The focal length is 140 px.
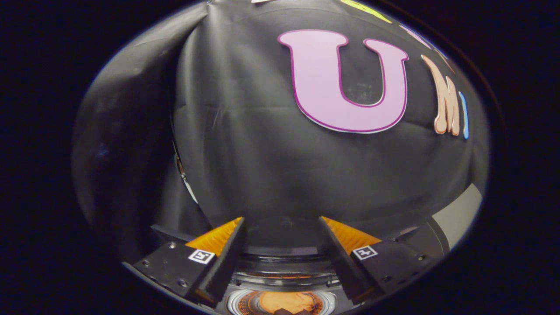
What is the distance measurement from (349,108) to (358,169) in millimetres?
176

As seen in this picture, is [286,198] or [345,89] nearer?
[345,89]

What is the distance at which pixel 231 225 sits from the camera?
0.13 meters

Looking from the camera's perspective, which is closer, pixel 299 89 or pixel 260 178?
pixel 299 89

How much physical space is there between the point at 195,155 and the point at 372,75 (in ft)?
1.46

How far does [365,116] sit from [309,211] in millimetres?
336

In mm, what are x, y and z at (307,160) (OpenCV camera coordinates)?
(57, -8, 343)

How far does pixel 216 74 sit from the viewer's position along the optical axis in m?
0.23

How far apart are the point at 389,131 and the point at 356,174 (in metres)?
0.15

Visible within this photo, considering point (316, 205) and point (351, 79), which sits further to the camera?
point (316, 205)

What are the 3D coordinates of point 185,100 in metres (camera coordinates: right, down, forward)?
(-0.199, -0.145, 0.214)

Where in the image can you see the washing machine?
(280, 271)

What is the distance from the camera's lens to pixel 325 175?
0.35 m

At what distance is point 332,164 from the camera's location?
34.0 centimetres

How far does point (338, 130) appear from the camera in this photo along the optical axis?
0.984 feet

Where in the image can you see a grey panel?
[459, 215]

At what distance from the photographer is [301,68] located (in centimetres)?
24.1

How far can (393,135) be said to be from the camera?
0.27m

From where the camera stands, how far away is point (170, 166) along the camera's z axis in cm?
25.3
